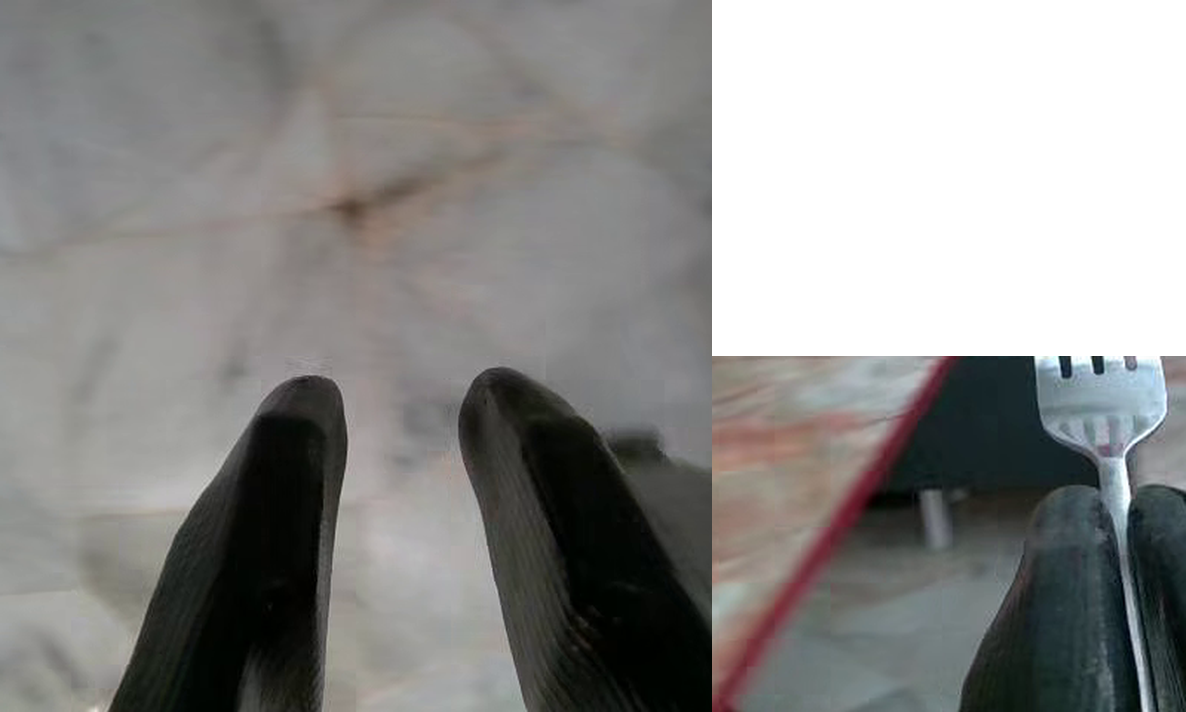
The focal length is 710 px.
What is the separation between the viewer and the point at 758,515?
0.472 meters

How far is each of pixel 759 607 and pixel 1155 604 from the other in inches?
13.03

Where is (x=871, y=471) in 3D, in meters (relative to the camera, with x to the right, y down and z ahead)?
(-0.054, -0.045, 0.516)

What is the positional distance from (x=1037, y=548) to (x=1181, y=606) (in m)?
0.018

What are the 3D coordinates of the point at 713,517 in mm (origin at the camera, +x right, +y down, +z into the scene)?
(-149, -12, 479)

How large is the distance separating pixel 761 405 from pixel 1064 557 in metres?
0.632

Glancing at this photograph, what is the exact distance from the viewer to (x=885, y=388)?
2.194 feet

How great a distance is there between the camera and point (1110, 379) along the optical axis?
0.398 feet

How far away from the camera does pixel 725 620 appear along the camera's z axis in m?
0.380

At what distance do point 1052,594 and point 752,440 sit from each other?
0.550 m

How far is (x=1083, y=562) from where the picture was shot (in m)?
0.075

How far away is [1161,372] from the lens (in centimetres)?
12.0

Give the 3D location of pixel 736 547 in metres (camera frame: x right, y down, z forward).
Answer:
(-0.123, 0.006, 0.443)

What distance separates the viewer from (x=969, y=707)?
68 millimetres

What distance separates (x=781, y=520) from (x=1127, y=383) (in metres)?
0.369

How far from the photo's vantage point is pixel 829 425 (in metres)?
0.597

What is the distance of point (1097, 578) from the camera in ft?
0.239
